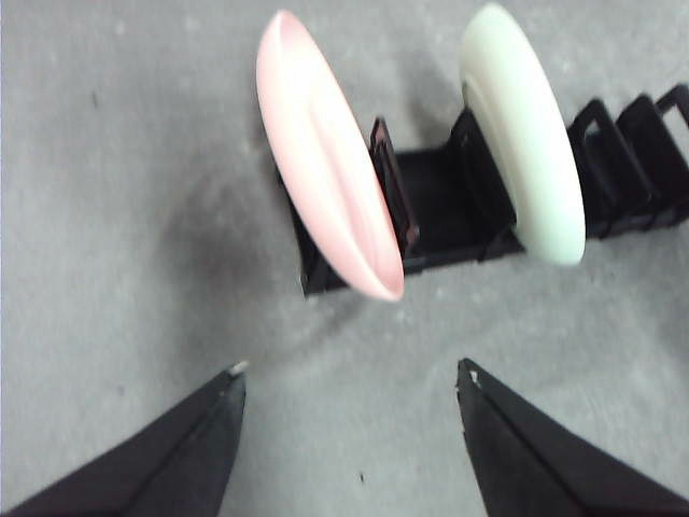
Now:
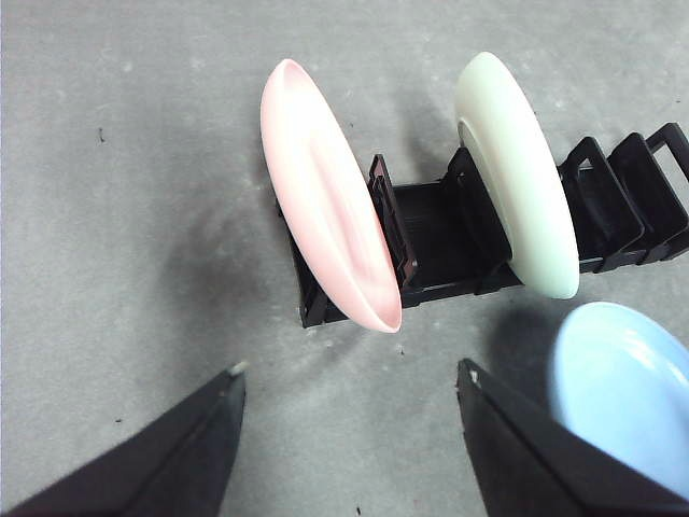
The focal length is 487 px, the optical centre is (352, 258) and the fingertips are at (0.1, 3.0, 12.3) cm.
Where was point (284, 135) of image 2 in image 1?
[282, 93]
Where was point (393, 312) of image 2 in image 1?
[395, 280]
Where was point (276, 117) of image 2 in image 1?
[273, 77]
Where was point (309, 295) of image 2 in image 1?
[310, 262]
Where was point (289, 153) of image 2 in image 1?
[286, 113]
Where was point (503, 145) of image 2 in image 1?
[509, 105]
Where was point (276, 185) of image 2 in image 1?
[274, 150]
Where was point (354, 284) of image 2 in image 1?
[356, 251]
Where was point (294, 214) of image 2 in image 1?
[293, 179]
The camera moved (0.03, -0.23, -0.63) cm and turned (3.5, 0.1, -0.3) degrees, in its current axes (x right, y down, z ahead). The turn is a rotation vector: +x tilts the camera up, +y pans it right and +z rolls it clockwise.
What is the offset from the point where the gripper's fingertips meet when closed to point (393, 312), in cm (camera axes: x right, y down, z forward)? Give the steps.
In image 1: (395, 280)
Lens distortion: small
Without the rotation = (395, 280) rotated by (-3.5, -0.1, 0.3) degrees = (394, 310)
Parallax in y = 310 - 312 = -2 px, too small to triangulate
Estimated depth ~ 36.4 cm
Right of the camera = (x - centre x) * depth / focal length = (393 - 352) * 36.4 / 487 = 3.1 cm
Down from the camera = (y - centre y) * depth / focal length = (312 - 258) * 36.4 / 487 = 4.0 cm
Offset = (right, down, depth) - fingertips = (3.1, 4.0, 36.4) - (0.1, 3.0, 12.3) = (3.0, 1.0, 24.1) cm
Between the fingers? no
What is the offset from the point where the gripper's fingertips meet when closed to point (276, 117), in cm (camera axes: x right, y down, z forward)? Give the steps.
In image 1: (273, 77)
Lens distortion: small
Without the rotation = (273, 77) rotated by (-3.5, -0.1, 0.3) degrees = (275, 110)
Parallax in y = 110 - 117 = -7 px, too small to triangulate
Estimated depth ~ 27.9 cm
Right of the camera = (x - centre x) * depth / focal length = (276 - 352) * 27.9 / 487 = -4.4 cm
Down from the camera = (y - centre y) * depth / focal length = (117 - 258) * 27.9 / 487 = -8.1 cm
Offset = (right, down, depth) - fingertips = (-4.4, -8.1, 27.9) - (0.1, 3.0, 12.3) = (-4.5, -11.1, 15.6) cm
Between the fingers? no
